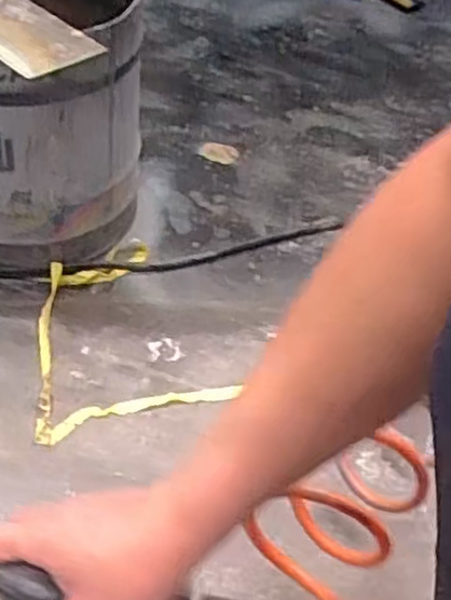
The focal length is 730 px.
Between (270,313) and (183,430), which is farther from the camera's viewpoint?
(270,313)

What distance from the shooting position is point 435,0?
158.9cm

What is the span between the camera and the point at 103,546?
0.37 metres

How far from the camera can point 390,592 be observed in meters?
0.58

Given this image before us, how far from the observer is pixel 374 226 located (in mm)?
332

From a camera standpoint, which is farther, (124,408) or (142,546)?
(124,408)

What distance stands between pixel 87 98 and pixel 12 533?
534mm

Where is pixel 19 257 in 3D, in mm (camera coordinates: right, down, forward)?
(-258, -53, 906)

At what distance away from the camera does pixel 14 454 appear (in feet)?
2.17

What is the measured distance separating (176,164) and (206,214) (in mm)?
125

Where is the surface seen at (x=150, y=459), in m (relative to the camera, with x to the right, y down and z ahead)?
(-0.070, 0.148, 0.673)

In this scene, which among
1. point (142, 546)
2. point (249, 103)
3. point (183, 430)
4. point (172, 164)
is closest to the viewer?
point (142, 546)

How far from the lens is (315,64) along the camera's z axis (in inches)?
54.13

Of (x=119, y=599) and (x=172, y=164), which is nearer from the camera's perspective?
(x=119, y=599)

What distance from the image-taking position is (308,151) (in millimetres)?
1167

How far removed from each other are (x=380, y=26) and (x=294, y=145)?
481 millimetres

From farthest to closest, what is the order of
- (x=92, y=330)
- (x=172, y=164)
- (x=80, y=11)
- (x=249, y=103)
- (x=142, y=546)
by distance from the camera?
(x=249, y=103) → (x=172, y=164) → (x=80, y=11) → (x=92, y=330) → (x=142, y=546)

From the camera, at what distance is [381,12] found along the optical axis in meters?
1.55

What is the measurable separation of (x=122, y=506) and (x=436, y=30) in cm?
136.3

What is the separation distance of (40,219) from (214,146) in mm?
377

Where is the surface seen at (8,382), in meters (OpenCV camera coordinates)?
(-0.227, 0.086, 0.747)

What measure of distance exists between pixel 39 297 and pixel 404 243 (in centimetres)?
64.6

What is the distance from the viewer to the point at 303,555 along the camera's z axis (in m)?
0.59
